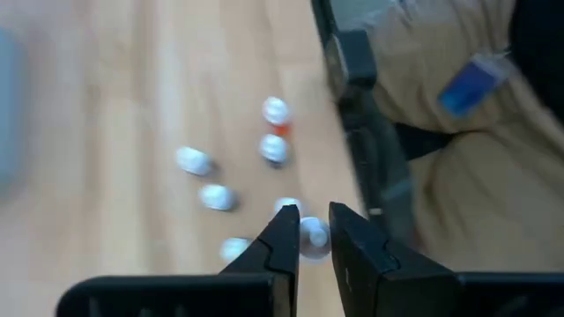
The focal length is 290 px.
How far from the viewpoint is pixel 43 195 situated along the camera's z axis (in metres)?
0.240

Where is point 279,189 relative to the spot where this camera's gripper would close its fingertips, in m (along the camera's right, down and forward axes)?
(-0.014, 0.004, 0.128)

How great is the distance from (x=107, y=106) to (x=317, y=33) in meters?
0.209

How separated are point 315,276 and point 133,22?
296mm

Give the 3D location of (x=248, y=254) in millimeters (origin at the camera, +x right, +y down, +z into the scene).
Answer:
(-8, 22, 67)

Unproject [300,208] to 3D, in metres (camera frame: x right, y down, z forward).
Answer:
(0.013, 0.038, 0.233)

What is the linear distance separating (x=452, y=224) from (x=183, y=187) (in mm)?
473

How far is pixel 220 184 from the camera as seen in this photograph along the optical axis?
0.240 metres

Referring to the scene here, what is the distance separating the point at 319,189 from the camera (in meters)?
0.237

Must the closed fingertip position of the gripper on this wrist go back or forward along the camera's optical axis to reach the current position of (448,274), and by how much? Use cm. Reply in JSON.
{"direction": "back", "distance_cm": 7.0}

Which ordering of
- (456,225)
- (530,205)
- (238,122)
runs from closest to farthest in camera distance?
(238,122)
(530,205)
(456,225)

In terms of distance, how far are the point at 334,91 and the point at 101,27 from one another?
243mm

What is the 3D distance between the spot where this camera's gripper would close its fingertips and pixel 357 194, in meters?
0.136

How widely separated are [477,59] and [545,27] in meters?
0.095

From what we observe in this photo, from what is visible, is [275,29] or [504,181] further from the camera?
[504,181]

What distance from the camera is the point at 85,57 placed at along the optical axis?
275mm

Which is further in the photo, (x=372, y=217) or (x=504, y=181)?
(x=504, y=181)

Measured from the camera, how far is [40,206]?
0.779 ft

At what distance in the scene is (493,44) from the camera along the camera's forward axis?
0.501 m

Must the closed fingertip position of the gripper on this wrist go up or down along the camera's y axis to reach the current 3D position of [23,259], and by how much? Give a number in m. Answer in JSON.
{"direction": "down", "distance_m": 0.059}

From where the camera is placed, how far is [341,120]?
252 mm

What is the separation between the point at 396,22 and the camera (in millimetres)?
548

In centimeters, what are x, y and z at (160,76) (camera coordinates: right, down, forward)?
(-11.7, -8.1, 26.8)

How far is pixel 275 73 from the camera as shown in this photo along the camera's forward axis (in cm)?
26.7

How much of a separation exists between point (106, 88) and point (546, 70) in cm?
61.0

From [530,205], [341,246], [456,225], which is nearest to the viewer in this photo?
[341,246]
